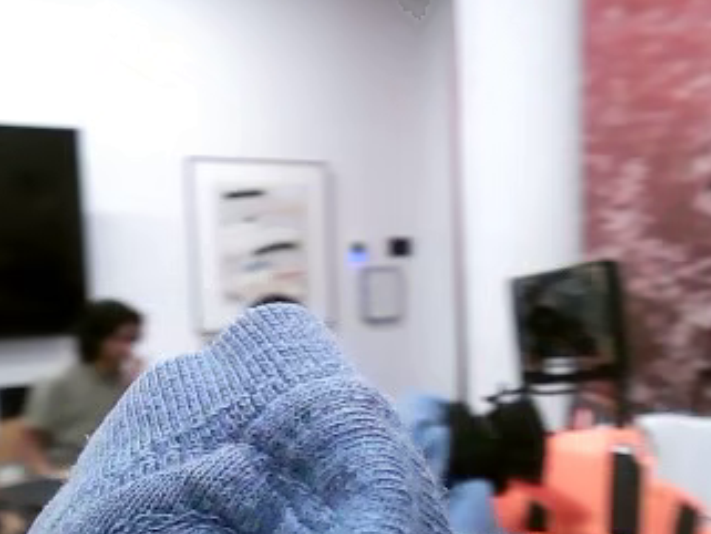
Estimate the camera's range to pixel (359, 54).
4.15 meters
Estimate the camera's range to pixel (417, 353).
4.41 meters
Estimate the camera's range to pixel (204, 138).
3.80 meters
